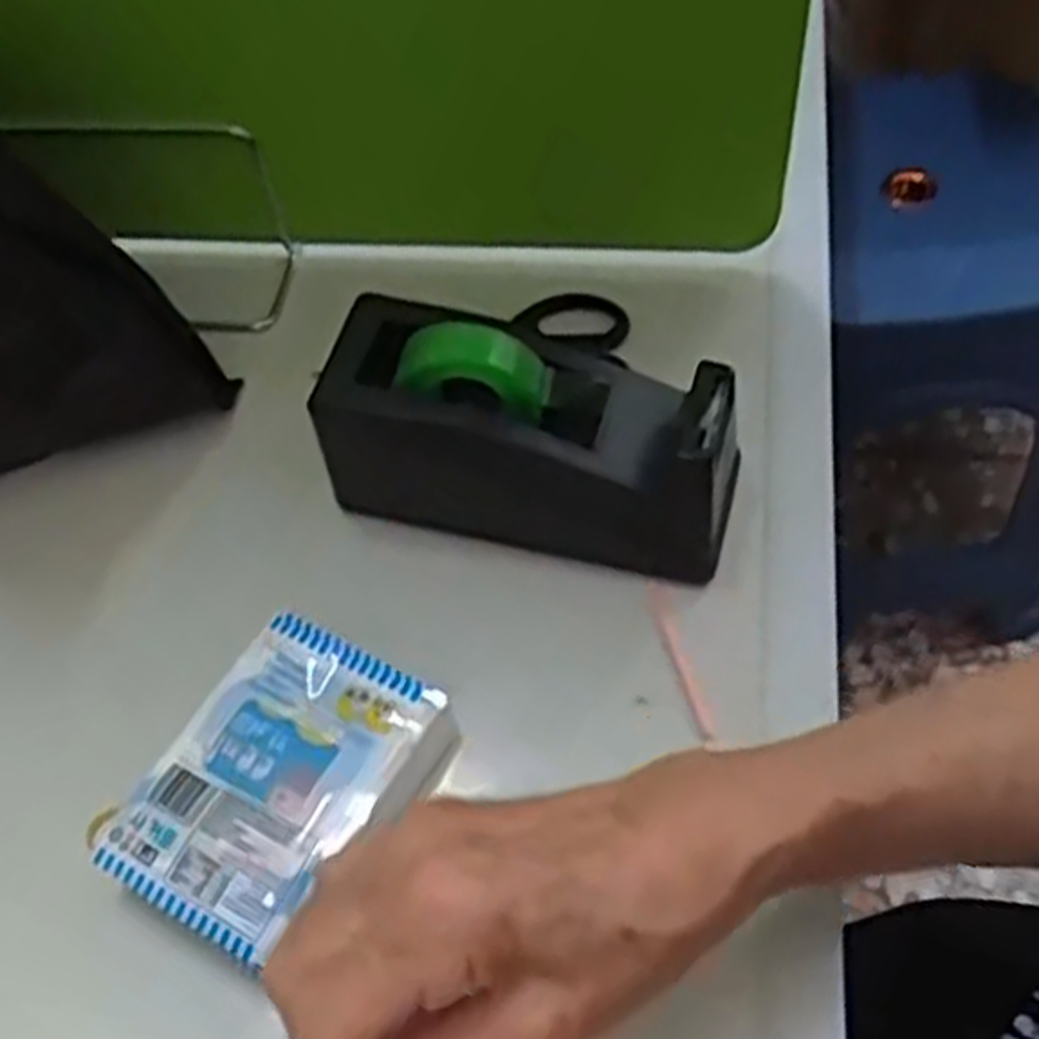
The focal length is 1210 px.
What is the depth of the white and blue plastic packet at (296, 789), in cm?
41.5
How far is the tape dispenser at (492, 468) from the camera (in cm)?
44.3
